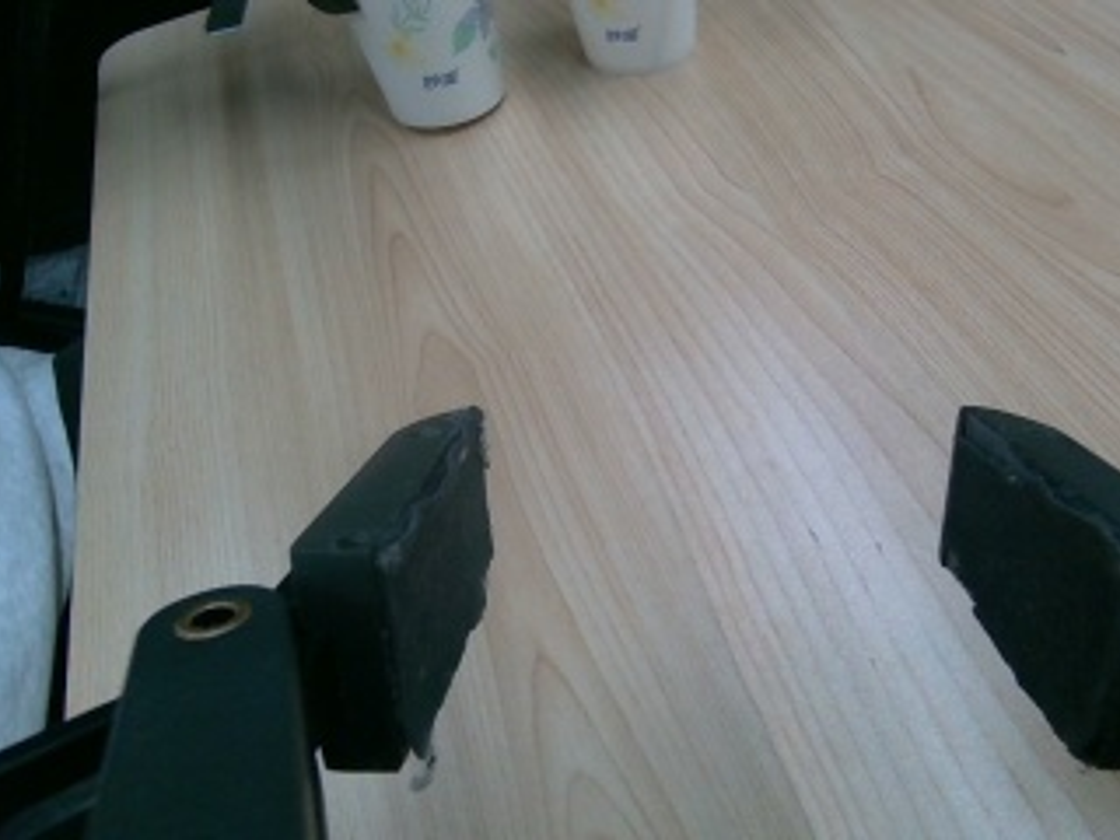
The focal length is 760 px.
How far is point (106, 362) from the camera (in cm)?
28.4
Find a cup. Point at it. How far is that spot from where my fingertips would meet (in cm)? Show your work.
Where the fingertips would meet: pixel (716, 463), depth ≈ 11.2 cm
Cup: pixel (624, 47), depth ≈ 33.3 cm
Forward = object depth - fingertip depth = 33.3 - 11.2 = 22.1 cm
Right of the fingertips ≈ -2.3 cm
Down from the fingertips ≈ -17.0 cm
Total distance = √(forward² + right² + down²) = √(22.1² + (-2.3)² + (-17.0)²) = 28.0 cm
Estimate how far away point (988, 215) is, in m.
0.268
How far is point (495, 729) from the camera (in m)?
0.190
